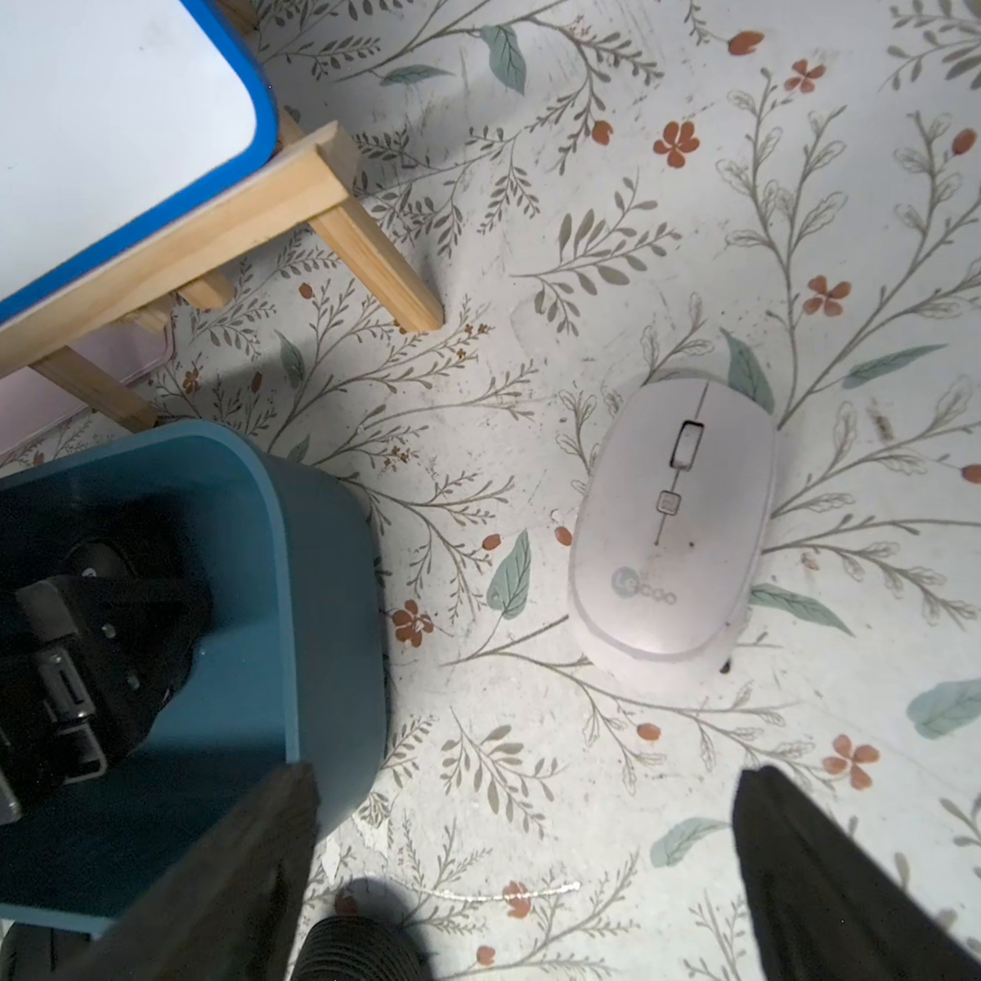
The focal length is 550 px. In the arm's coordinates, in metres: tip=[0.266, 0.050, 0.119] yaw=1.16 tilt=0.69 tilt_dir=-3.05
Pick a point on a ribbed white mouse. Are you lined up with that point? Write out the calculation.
Ribbed white mouse: pixel (677, 505)
Spot straight below the gripper: (637, 685)
Gap right in the image ~ 0.015 m
Gap up in the image ~ 0.053 m
Image right, in the arm's axes = (cos(yaw), sin(yaw)) = (cos(1.16), sin(1.16)) = (0.399, 0.917)
Image up, in the arm's axes = (-sin(yaw), cos(yaw)) = (-0.917, 0.399)
Move = gap right * image right + gap up * image up = 0.015 * (0.399, 0.917) + 0.053 * (-0.917, 0.399) = (-0.043, 0.035) m
New position = tip + move = (0.266, 0.050) + (-0.043, 0.035) = (0.223, 0.085) m
Length of the move = sqrt((-0.043)**2 + 0.035**2) = 0.055 m
Lined up (within 0.02 m)? 0.055 >= 0.02, so no
